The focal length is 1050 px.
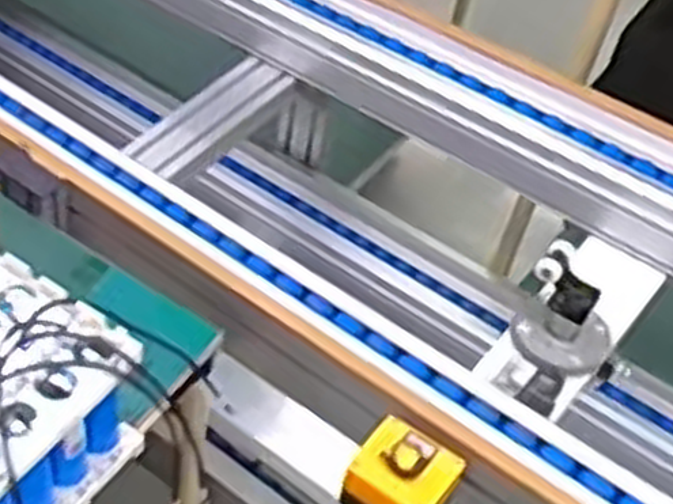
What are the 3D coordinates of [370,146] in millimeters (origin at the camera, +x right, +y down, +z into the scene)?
(56, -201, 2028)

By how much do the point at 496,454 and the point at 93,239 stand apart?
0.473 m

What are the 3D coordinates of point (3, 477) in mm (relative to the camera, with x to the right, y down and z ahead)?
(-240, 163, 728)

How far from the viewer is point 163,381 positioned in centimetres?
99.2

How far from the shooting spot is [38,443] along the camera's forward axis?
75.9cm

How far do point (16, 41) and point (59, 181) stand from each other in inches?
30.07

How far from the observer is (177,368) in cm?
99.3

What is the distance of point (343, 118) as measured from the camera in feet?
6.407

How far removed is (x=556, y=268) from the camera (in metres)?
1.130

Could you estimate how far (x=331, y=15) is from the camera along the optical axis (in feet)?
4.650

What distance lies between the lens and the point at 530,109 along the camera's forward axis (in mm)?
1324

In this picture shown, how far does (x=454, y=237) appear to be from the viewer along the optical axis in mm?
2266

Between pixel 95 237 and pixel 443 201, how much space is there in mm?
1207

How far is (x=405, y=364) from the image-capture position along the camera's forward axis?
3.368ft

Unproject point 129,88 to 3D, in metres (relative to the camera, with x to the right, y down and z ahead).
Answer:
(-0.374, -0.294, 1.849)
